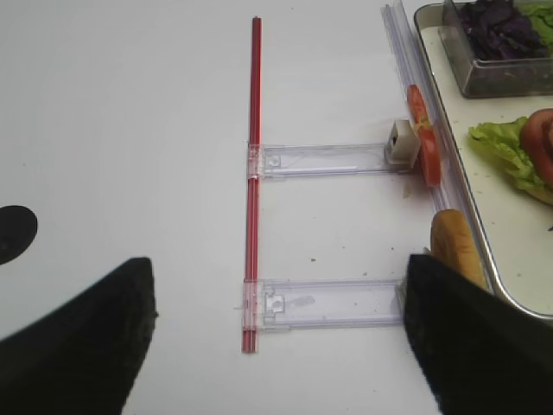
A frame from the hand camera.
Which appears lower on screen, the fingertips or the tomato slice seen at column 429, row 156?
the fingertips

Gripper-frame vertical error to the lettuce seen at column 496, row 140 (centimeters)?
down 3.1 cm

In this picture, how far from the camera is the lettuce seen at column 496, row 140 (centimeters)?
38.5 cm

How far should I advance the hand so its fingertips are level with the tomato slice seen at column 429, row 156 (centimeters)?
21.6 cm

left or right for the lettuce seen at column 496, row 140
right

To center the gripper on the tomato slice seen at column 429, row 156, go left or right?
right

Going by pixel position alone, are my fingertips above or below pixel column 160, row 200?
below

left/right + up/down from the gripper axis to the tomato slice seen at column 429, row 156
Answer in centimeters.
right 12.0 cm, down 2.9 cm

